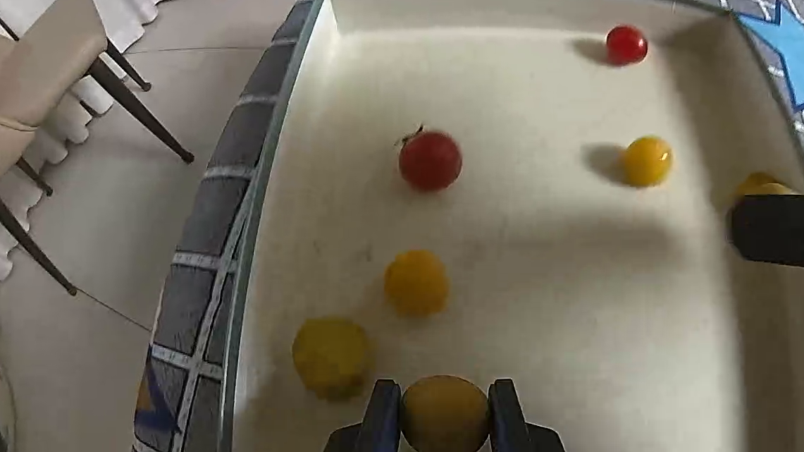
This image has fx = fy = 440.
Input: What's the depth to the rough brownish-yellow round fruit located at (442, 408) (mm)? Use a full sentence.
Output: Relative to the camera, the rough brownish-yellow round fruit located at (442, 408) sits at a depth of 107 mm.
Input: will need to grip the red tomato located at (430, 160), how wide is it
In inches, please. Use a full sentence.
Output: The width of the red tomato located at (430, 160) is 0.9 in.
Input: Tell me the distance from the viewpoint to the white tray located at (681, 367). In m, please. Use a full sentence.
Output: The white tray located at (681, 367) sits 0.137 m from the camera.
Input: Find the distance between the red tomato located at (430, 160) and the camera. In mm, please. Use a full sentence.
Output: Seen from the camera, the red tomato located at (430, 160) lies at a depth of 146 mm.
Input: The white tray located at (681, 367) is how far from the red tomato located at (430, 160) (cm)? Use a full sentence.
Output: The segment joining the red tomato located at (430, 160) and the white tray located at (681, 367) has a length of 11.5 cm.
